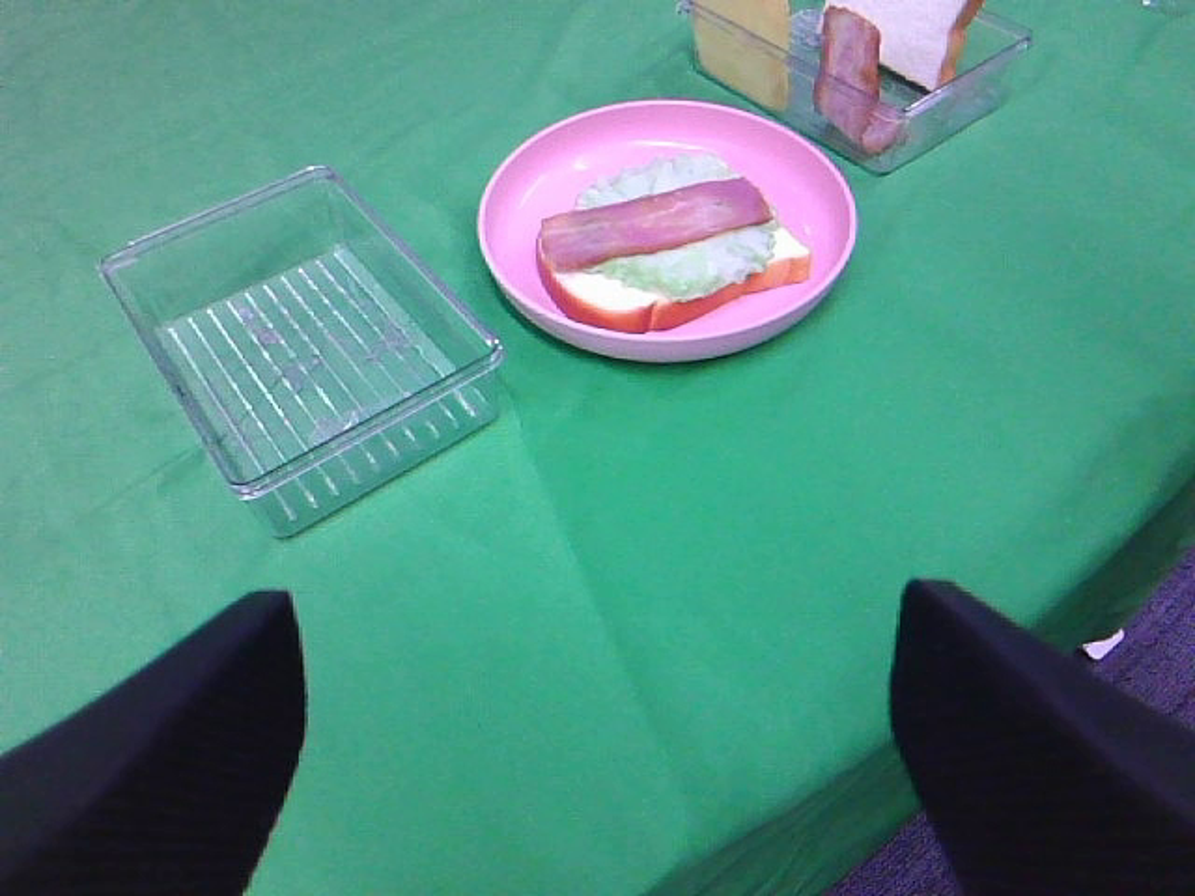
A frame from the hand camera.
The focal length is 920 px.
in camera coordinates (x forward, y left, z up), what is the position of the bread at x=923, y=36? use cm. (61.5, -21.8, 24.5)
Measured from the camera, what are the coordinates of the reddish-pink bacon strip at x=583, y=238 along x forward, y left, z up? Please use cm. (50.8, 0.6, 9.3)
